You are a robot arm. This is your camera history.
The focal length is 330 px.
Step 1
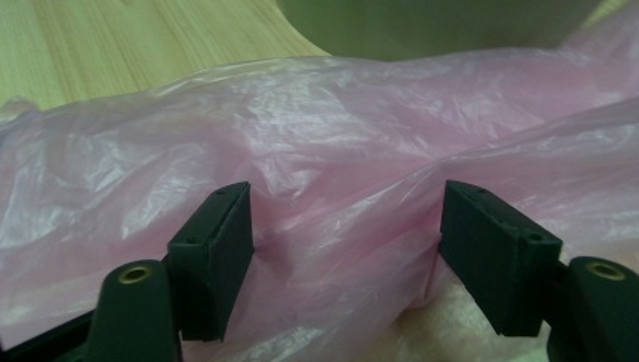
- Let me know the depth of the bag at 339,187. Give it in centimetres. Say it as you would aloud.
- ten centimetres
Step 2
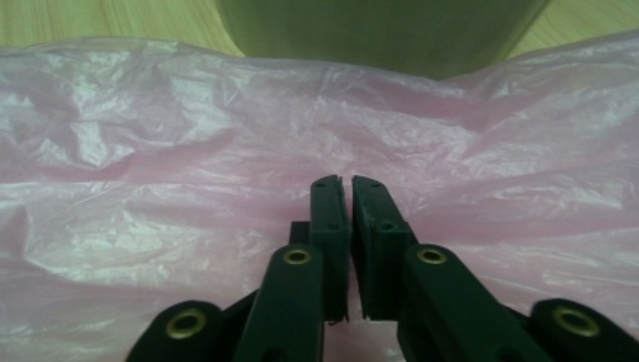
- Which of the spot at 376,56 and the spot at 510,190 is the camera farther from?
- the spot at 376,56
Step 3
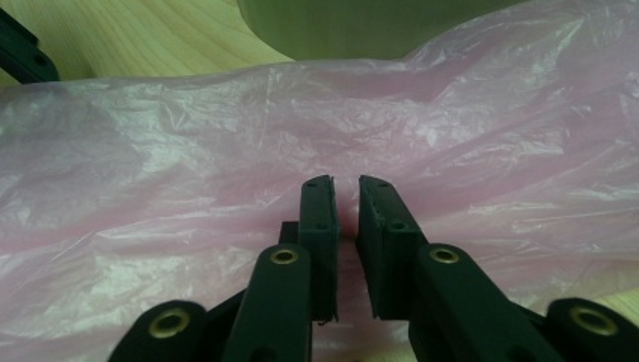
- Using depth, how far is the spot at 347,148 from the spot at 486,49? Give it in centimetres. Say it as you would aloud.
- eight centimetres
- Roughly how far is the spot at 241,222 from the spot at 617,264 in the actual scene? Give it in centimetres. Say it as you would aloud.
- eleven centimetres
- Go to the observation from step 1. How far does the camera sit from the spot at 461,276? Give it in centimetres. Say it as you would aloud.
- eight centimetres
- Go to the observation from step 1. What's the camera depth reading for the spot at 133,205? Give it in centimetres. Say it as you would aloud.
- ten centimetres
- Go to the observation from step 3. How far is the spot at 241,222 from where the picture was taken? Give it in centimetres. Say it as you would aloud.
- ten centimetres
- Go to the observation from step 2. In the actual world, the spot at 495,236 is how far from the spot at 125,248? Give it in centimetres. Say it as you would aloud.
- ten centimetres
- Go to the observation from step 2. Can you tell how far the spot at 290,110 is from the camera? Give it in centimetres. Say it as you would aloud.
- twelve centimetres
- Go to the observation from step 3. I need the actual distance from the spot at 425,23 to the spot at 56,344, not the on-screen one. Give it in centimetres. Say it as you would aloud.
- sixteen centimetres
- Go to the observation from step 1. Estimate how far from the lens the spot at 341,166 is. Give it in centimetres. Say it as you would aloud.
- ten centimetres
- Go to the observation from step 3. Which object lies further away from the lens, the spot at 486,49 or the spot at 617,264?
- the spot at 486,49
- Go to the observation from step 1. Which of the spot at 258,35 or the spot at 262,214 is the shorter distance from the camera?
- the spot at 262,214
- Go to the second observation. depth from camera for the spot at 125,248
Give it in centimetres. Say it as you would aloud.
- nine centimetres
